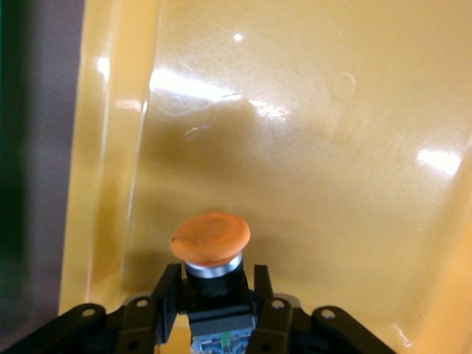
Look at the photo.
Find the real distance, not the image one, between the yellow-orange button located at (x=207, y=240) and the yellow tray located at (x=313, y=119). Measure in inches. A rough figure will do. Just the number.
4
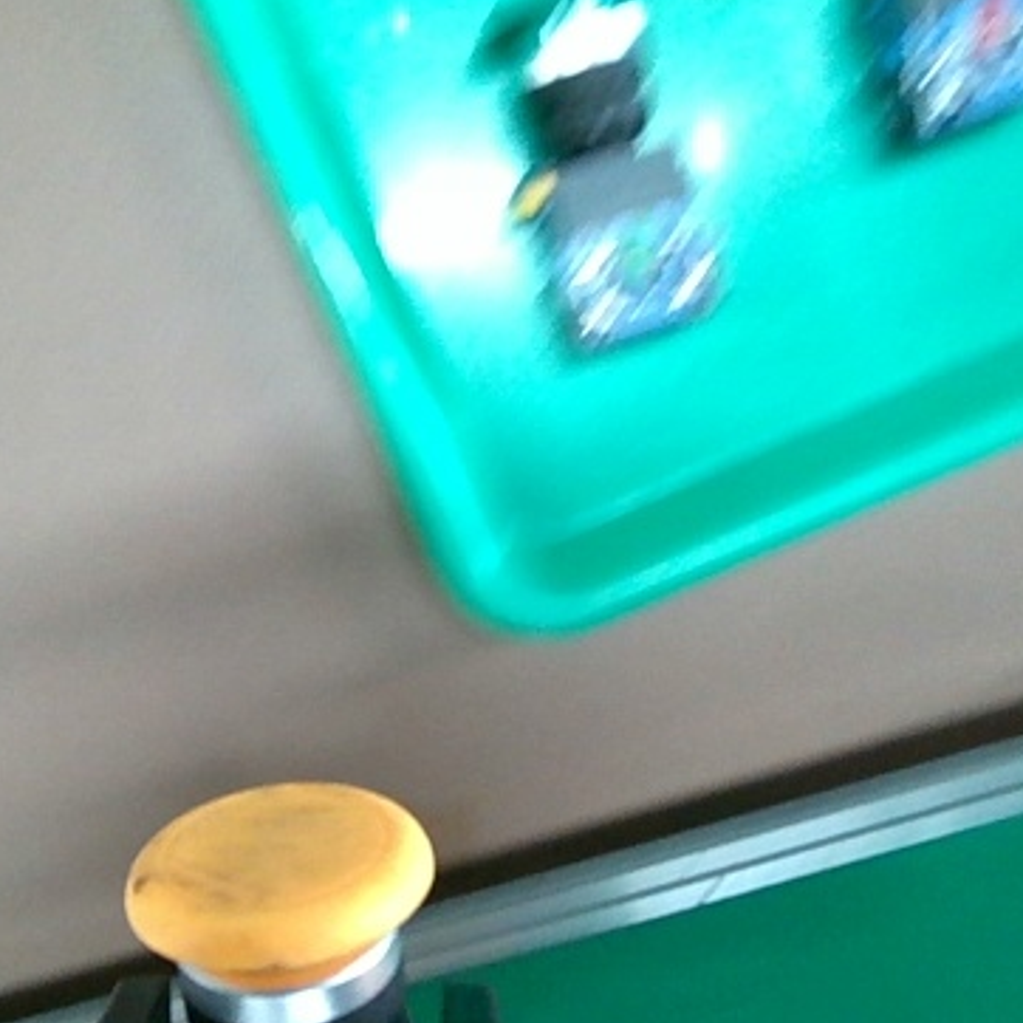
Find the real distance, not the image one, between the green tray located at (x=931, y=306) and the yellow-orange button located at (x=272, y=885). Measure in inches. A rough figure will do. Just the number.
9
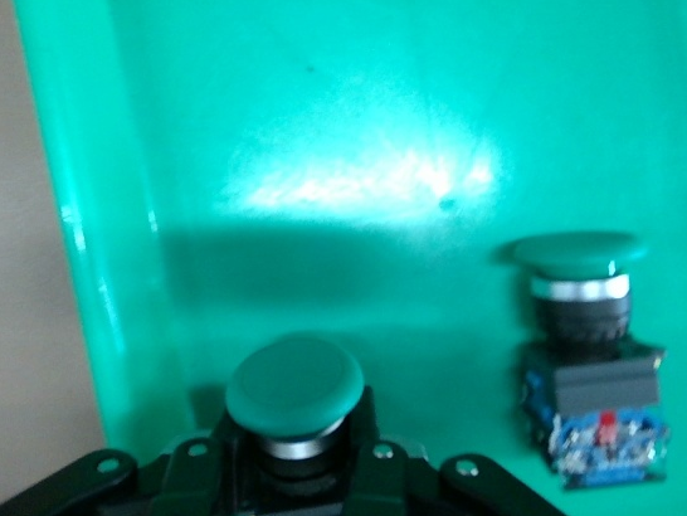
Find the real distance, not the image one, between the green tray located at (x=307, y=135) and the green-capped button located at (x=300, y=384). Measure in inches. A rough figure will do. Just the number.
3
